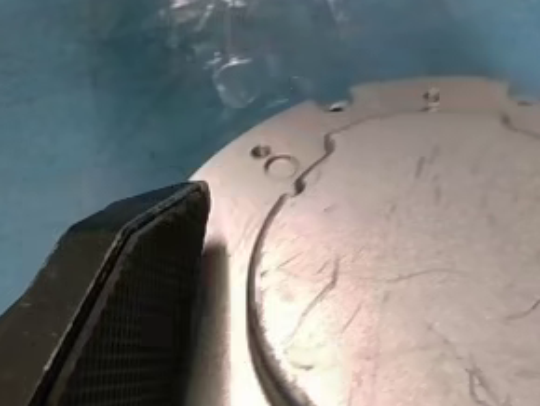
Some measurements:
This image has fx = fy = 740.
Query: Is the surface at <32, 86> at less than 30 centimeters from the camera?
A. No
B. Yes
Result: B
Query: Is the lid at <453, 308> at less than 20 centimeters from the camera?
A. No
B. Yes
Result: B
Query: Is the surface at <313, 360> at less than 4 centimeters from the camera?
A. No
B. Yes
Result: A
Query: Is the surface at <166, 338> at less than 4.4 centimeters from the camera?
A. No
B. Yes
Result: A
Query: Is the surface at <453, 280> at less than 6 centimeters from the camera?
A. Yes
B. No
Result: B
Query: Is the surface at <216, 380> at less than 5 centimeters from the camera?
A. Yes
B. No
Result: B
